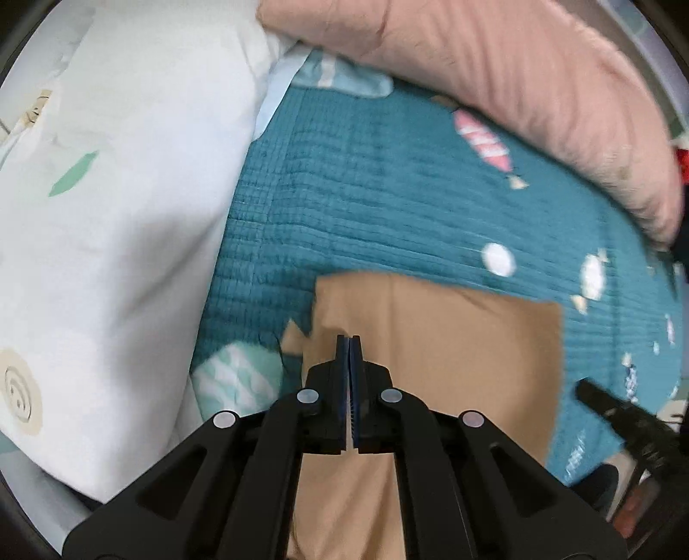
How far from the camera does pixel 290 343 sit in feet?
0.681

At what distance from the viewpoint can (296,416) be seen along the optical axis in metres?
0.061

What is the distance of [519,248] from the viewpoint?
271mm

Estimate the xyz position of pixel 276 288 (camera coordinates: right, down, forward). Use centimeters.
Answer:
(-5.8, 1.2, 21.9)

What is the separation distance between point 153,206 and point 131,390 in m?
0.138

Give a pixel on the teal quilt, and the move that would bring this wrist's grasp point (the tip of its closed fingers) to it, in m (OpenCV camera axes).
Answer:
(366,207), offset (0.022, -0.100, 0.119)

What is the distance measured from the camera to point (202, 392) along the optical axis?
0.617 ft

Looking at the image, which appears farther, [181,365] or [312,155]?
[312,155]

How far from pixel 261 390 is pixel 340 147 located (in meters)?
0.250

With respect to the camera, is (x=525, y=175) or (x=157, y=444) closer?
(x=157, y=444)

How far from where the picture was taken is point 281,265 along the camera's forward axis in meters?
0.224

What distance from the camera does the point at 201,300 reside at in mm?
202

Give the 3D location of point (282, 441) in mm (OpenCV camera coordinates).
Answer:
(-15, 39, 52)

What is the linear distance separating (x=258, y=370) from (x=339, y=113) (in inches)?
11.24

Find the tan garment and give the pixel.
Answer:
(434, 344)

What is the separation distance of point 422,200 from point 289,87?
8.64 inches

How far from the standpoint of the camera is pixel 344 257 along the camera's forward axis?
0.236m

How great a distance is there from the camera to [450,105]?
0.300 meters

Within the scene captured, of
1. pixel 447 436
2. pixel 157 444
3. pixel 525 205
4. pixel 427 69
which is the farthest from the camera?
pixel 525 205
